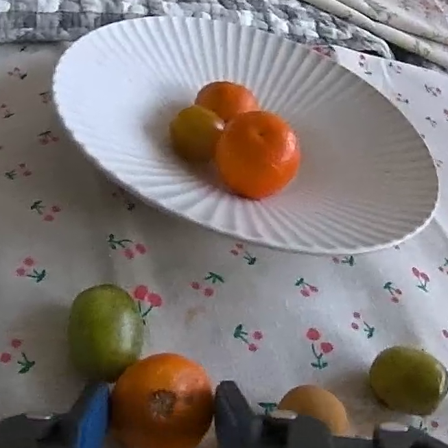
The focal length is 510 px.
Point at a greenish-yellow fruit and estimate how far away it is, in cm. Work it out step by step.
Position in the image: (106, 324)
Edges: (67, 329), (142, 336)
Size in the image = √((142 - 67)² + (336 - 329)²) = 75 px
True size ≈ 2.6 cm
Depth = focal length × true size / size in the image = 510 × 2.6 / 75 = 17.7 cm
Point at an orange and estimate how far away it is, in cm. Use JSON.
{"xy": [163, 398], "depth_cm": 14.0}
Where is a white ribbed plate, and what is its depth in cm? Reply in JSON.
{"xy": [366, 187], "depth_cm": 25.9}
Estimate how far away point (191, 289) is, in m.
0.22
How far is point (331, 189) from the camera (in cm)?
26.6
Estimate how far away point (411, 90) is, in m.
0.38
